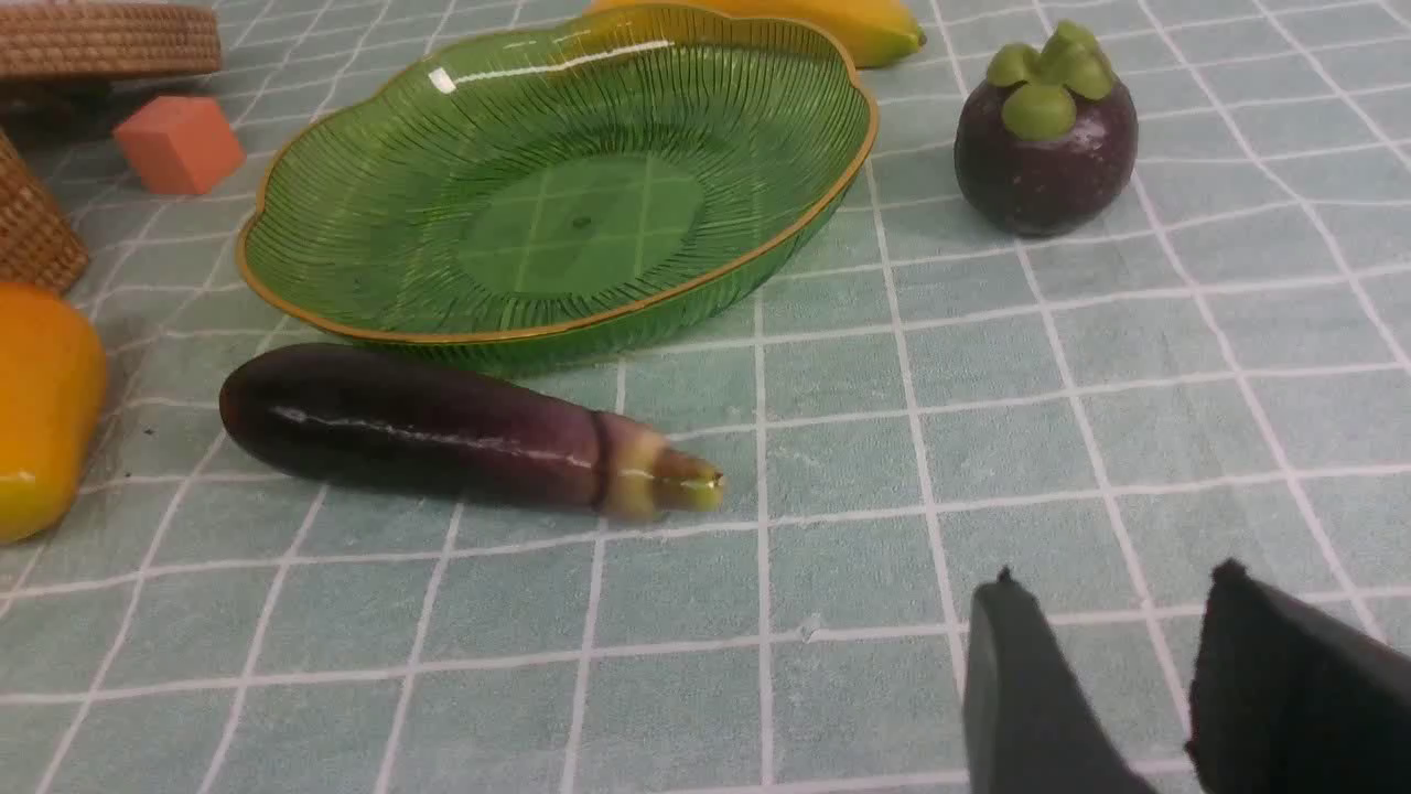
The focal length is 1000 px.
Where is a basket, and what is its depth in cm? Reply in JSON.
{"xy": [41, 246], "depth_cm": 43.0}
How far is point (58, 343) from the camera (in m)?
0.35
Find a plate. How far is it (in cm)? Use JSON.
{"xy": [585, 174], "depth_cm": 45.6}
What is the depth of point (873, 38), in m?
0.47
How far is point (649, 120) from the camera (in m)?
0.47
